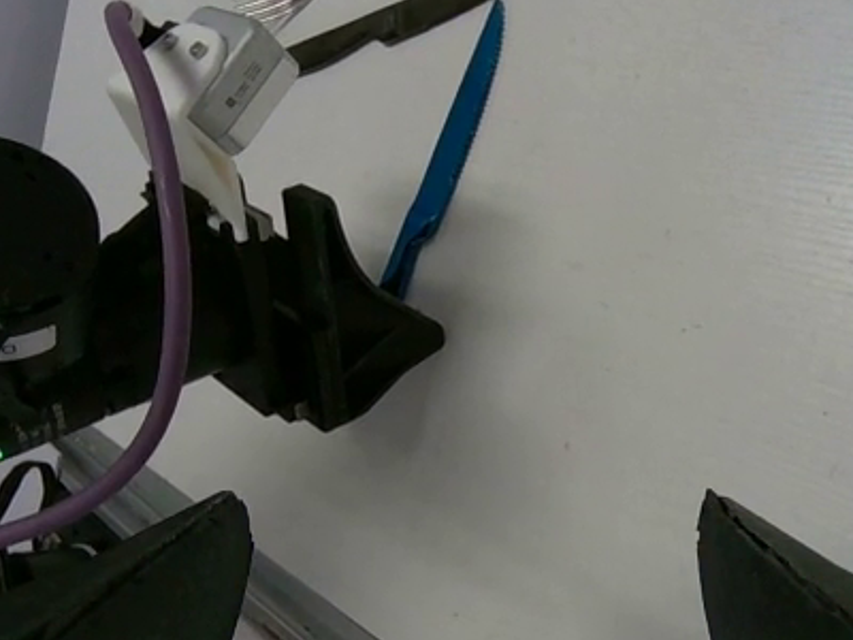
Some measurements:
Left/right offset of the black knife with respect to the end effector in meters? Leave out the unit. Count right as positive.
-0.049

From the fingertips, how far forward (along the gripper axis) is the black knife in meters? Leave out the unit.
0.353

